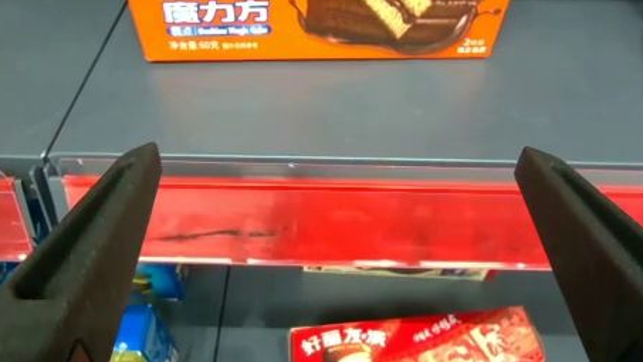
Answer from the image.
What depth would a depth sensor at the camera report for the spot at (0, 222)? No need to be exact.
Roughly 20 cm.
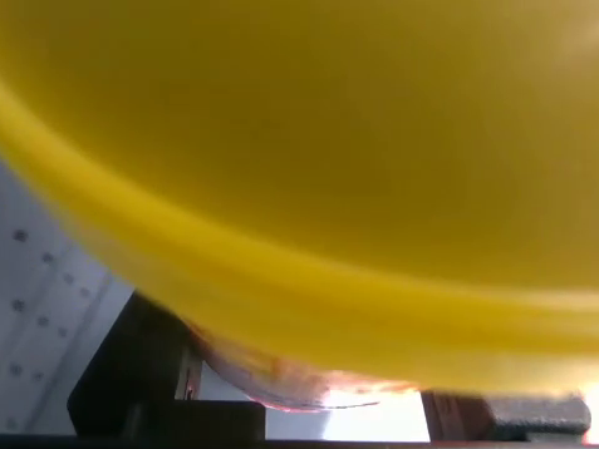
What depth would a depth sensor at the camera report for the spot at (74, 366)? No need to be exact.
Roughly 23 cm.
